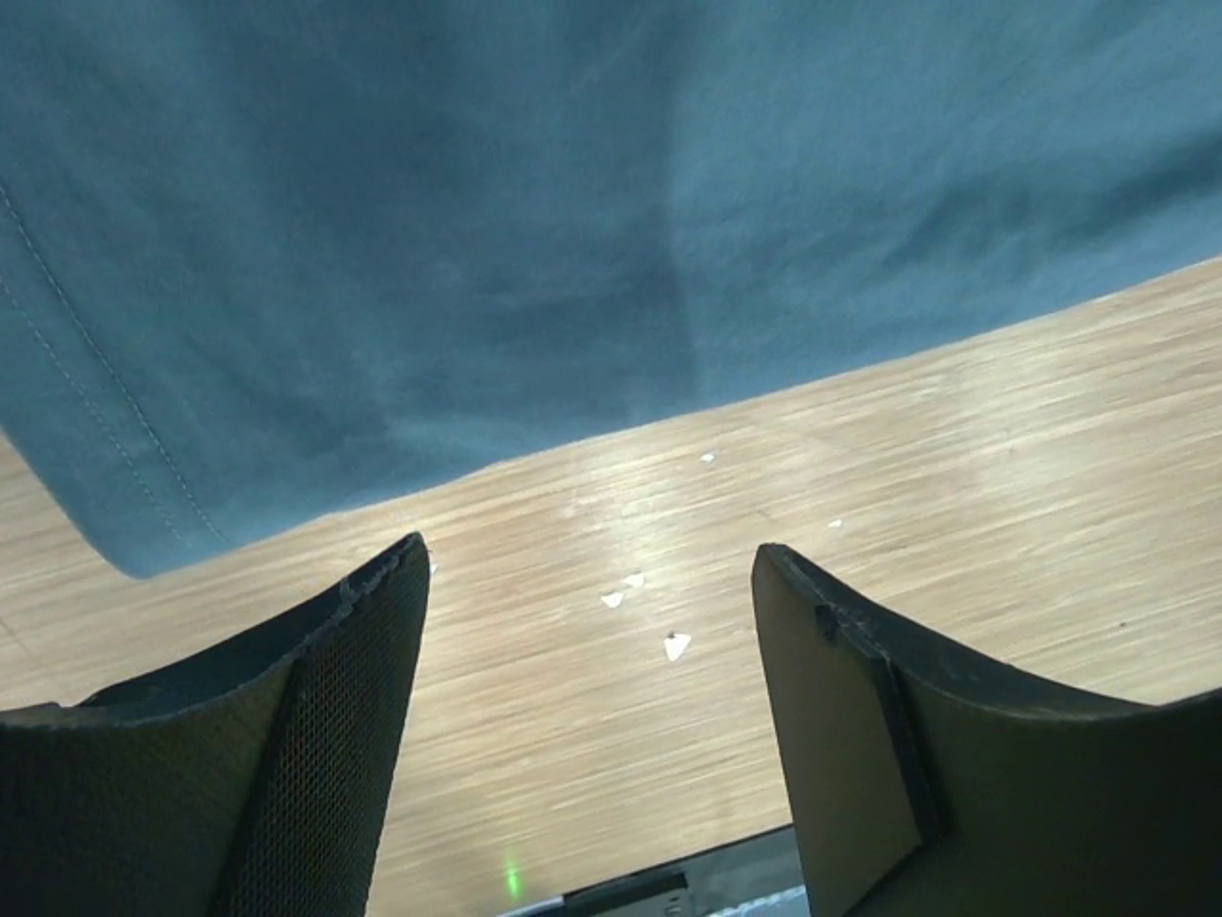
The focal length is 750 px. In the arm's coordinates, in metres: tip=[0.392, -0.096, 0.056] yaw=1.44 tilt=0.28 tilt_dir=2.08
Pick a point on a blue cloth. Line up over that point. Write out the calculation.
Blue cloth: at (340, 253)
Where the gripper would land: (559, 433)
Error right in the picture ≈ -0.039 m
Error up in the picture ≈ 0.049 m
Picture right, in the arm's axes = (cos(yaw), sin(yaw)) = (cos(1.44), sin(1.44)) = (0.130, 0.991)
Picture up, in the arm's axes = (-sin(yaw), cos(yaw)) = (-0.991, 0.130)
Move = error right × picture right + error up × picture up = -0.039 × (0.130, 0.991) + 0.049 × (-0.991, 0.130) = (-0.054, -0.032) m
Goal = tip + move = (0.392, -0.096) + (-0.054, -0.032) = (0.338, -0.128) m
Distance to move = √((-0.054)² + (-0.032)²) = 0.063 m
Lined up before the move (within 0.02 m)? 0.063 ≥ 0.02, so no
